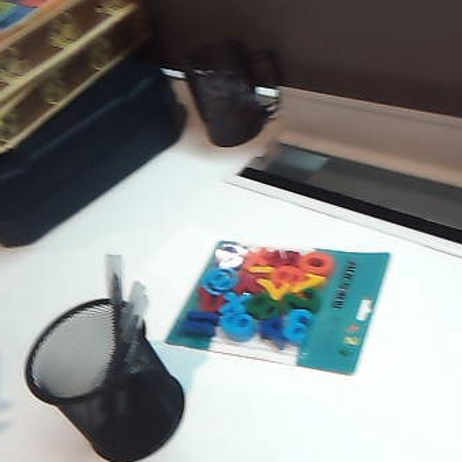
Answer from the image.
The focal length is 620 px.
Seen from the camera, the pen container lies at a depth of 41 centimetres.
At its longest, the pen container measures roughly 13 centimetres.
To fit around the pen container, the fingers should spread 8 centimetres.
